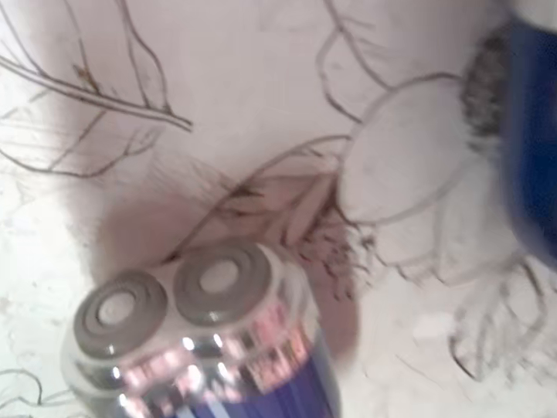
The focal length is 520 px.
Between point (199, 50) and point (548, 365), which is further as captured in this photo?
point (548, 365)

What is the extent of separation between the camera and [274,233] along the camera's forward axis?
0.420 ft

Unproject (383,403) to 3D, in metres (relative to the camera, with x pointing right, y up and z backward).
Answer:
(0.032, -0.059, -0.170)

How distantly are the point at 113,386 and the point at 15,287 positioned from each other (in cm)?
4.2

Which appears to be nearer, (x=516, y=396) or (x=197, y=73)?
(x=197, y=73)

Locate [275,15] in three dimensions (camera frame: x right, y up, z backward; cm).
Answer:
(-0.1, 3.4, -10.1)

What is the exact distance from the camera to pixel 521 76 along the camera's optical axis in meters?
0.093

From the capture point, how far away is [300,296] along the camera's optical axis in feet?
0.352

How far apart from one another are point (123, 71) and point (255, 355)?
59mm

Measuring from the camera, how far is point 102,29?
9.6 centimetres

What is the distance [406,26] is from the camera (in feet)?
0.349

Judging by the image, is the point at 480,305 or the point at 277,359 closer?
the point at 277,359

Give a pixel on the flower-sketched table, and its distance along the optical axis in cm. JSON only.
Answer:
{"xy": [59, 25], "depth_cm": 9.4}

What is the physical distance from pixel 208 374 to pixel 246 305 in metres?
0.016

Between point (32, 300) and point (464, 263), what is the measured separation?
113mm

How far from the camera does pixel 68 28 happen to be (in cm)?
9.5

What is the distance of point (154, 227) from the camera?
121mm

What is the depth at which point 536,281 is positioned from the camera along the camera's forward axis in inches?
5.91
